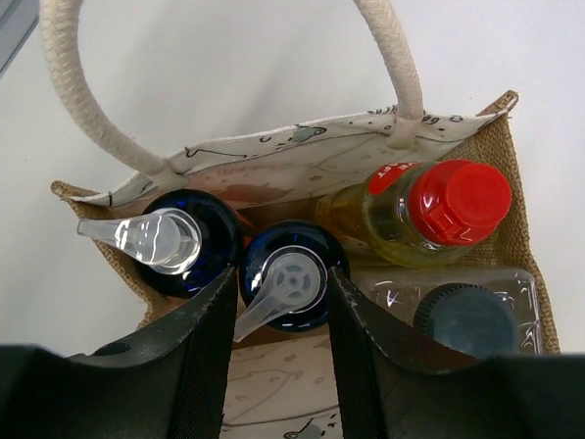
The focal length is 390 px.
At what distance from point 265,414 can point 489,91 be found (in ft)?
1.03

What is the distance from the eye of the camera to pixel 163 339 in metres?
0.08

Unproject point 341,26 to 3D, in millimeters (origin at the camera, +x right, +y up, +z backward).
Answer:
(44, 172, -341)

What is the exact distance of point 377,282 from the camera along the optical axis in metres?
0.16

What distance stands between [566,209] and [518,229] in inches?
8.04

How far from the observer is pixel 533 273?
0.534 feet

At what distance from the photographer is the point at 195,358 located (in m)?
0.08

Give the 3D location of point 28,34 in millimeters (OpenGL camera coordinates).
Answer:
(-248, 174, -356)

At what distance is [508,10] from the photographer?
34.1cm

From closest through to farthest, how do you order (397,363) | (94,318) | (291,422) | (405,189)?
(397,363) < (405,189) < (291,422) < (94,318)

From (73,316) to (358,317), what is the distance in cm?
30.6

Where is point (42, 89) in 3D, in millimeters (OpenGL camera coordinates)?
(-224, 116, -339)

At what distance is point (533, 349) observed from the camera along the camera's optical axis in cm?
15.4

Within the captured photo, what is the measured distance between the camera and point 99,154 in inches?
13.13

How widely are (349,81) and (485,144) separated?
0.18 m

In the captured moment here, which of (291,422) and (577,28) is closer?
(291,422)

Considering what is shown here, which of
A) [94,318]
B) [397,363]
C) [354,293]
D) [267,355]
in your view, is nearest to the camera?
[397,363]

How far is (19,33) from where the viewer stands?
0.36 m

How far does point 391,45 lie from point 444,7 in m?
0.27

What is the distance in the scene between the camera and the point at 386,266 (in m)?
0.17

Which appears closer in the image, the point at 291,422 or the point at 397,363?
the point at 397,363

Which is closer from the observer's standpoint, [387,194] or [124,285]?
[387,194]

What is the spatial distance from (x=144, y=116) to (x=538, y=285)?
0.32 metres
